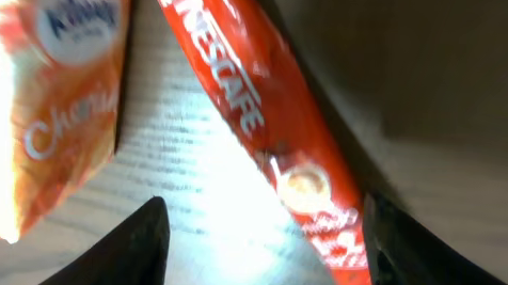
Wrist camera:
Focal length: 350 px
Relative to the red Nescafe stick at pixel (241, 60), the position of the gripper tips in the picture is lower.
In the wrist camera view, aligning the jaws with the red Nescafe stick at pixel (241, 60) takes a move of 0.005 meters to the left and 0.038 meters up.
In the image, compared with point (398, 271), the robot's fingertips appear higher.
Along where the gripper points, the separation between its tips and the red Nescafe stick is 0.029 meters.
